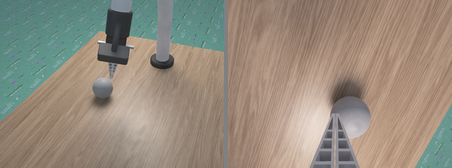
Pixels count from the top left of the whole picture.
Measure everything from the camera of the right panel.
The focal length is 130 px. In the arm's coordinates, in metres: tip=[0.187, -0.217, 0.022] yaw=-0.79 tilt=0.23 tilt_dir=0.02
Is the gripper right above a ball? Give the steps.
Ball: at (353, 115)
Spot straight below the gripper: (326, 87)
Offset right in the picture ≈ 0.033 m
Offset up in the picture ≈ -0.024 m
Picture right, in the arm's axes = (cos(yaw), sin(yaw)) = (cos(-0.79), sin(-0.79)) = (0.704, -0.710)
Picture up, in the arm's axes = (-sin(yaw), cos(yaw)) = (0.710, 0.704)
Move = offset right * picture right + offset up * picture up = 0.033 * (0.704, -0.710) + (-0.024) * (0.710, 0.704) = (0.006, -0.040) m
New position = tip + move = (0.187, -0.217) + (0.006, -0.040) = (0.193, -0.257) m
Length of the move = sqrt(0.006^2 + (-0.040)^2) = 0.040 m
Lined up (within 0.02 m)? 0.040 >= 0.02, so no
